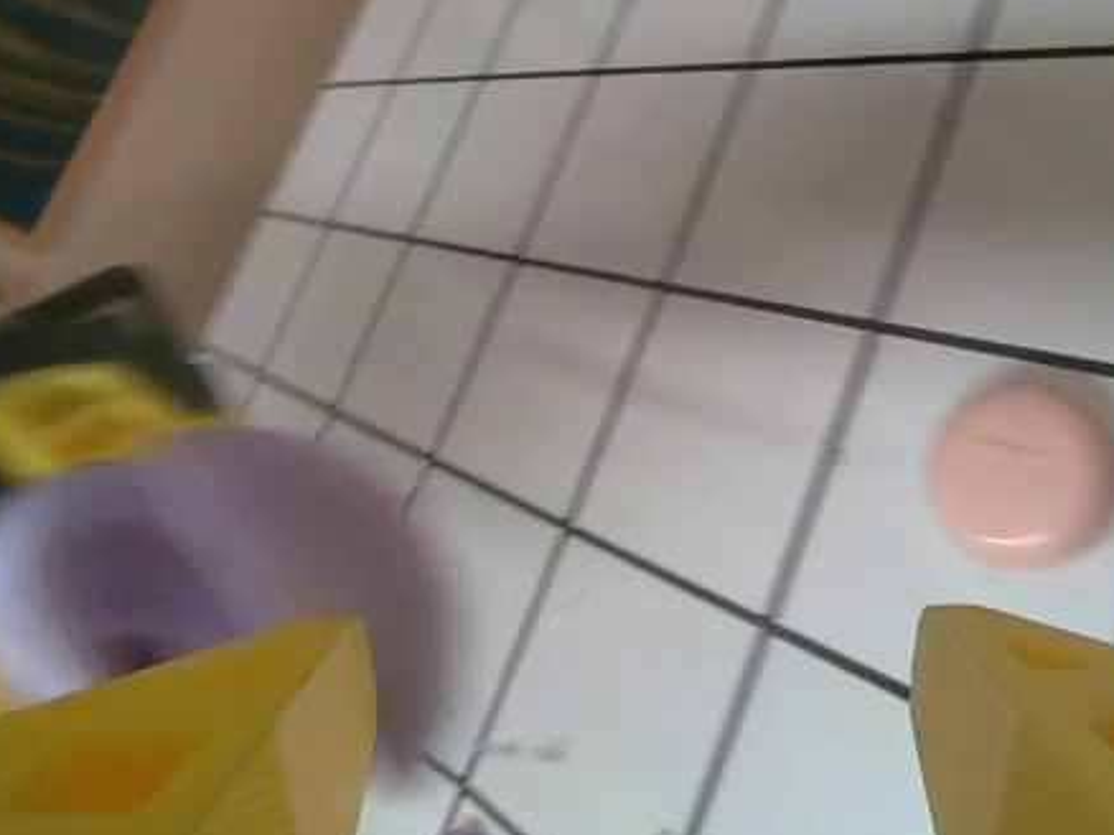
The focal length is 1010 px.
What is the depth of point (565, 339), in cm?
42.7
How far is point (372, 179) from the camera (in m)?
0.607
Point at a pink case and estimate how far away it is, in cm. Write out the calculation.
Location: (1028, 469)
Edges: (997, 565), (1057, 386)
Span in the image = √((1057 − 997)² + (565 − 386)²) = 189 px
Real span ≈ 4.9 cm
Depth = focal length × real span ÷ span in the image = 1010 × 4.9 ÷ 189 = 26.2 cm
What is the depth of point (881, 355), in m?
0.319
